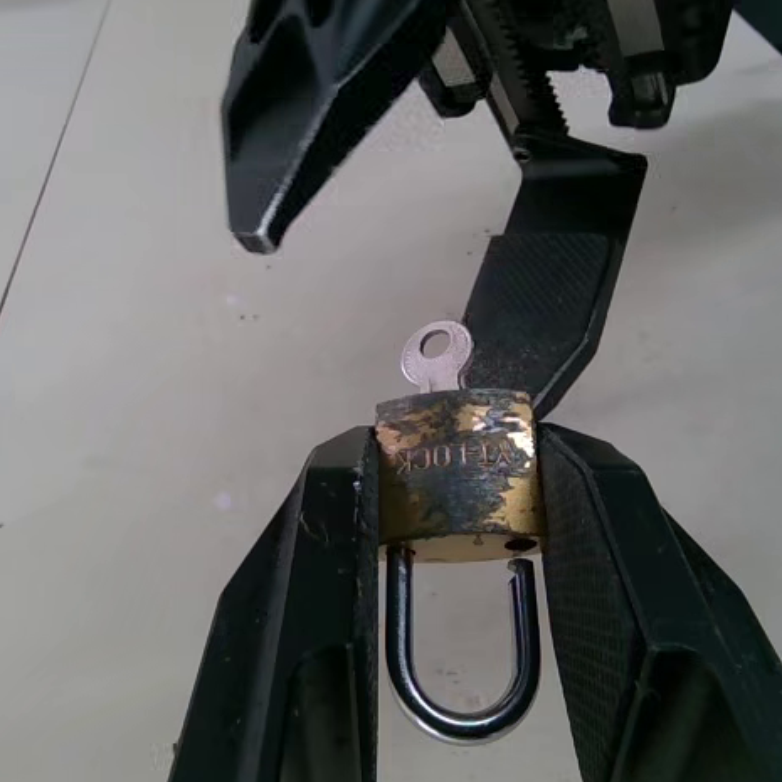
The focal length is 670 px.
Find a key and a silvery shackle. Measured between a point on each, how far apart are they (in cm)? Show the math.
Key: at (433, 355), depth ≈ 11.0 cm
Silvery shackle: at (463, 727), depth ≈ 8.0 cm
Offset in the image plane ≈ 4.7 cm
Depth offset = 11.0 - 8.0 = 3.0 cm
Distance = √(offset in the image plane² + depth offset²) = √(4.7² + 3.0²) = 5.6 cm
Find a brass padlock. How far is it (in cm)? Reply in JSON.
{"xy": [458, 480], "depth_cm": 9.1}
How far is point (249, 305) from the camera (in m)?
0.258
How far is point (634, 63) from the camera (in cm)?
10.8
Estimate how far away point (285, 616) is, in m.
0.061
